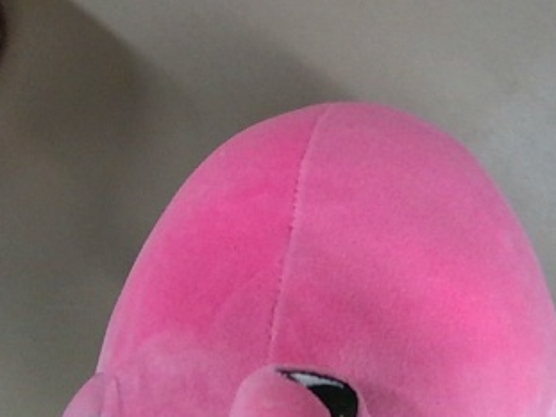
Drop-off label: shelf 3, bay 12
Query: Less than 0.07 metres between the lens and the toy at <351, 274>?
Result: No.
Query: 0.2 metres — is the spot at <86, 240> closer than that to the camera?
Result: No.
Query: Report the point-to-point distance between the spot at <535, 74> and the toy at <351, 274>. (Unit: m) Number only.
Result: 0.283
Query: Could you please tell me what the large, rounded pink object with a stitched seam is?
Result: It appears to be a pink plush toy.
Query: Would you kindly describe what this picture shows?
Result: The picture shows a close-up of a rounded pink stuffed toy with a seam down its middle and part of a black and white embroidered eye visible at the bottom, against a plain greyish surface.
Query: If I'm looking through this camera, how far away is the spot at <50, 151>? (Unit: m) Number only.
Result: 0.491
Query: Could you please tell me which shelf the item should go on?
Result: It should go on shelf 3.
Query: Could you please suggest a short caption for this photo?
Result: A soft plush seen up close against a plain background.
